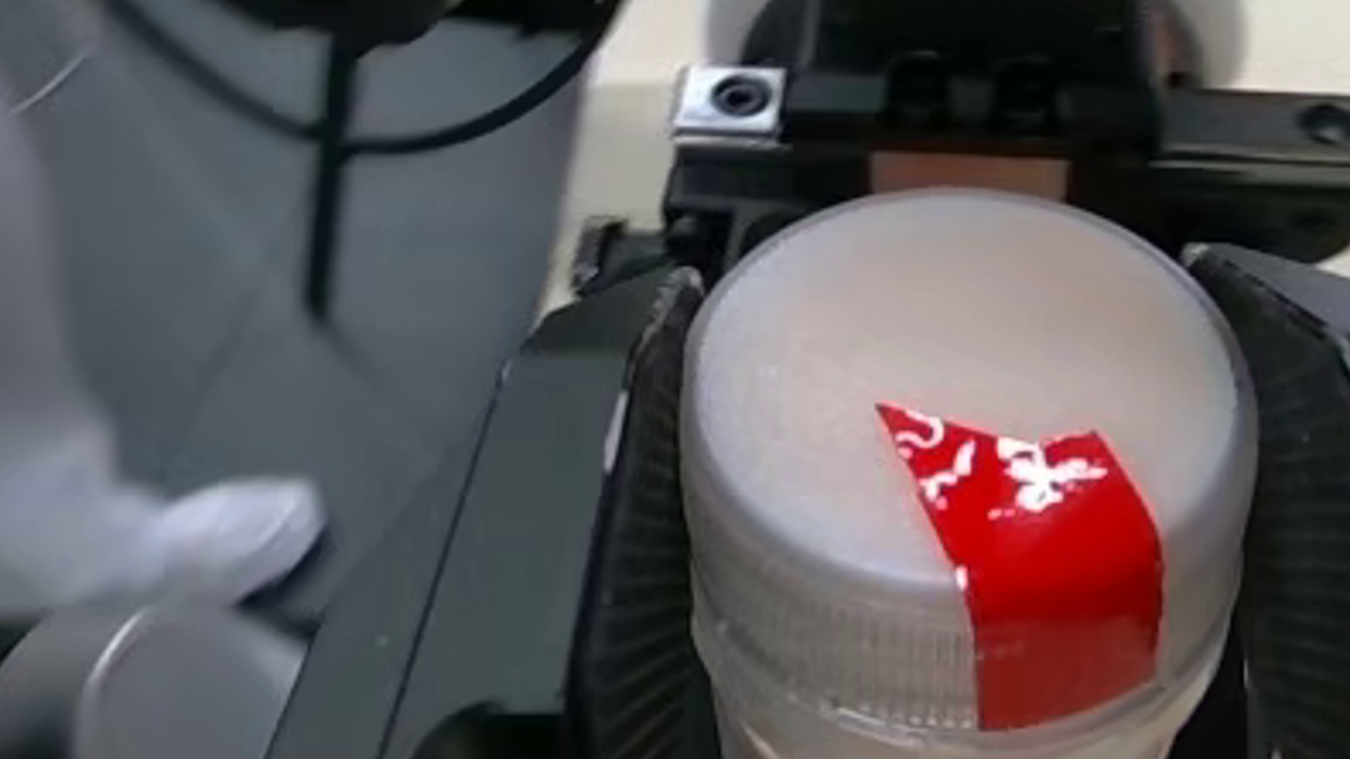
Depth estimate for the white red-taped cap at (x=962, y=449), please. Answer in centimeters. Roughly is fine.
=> 8 centimeters.
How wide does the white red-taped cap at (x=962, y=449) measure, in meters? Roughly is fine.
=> 0.03 meters.
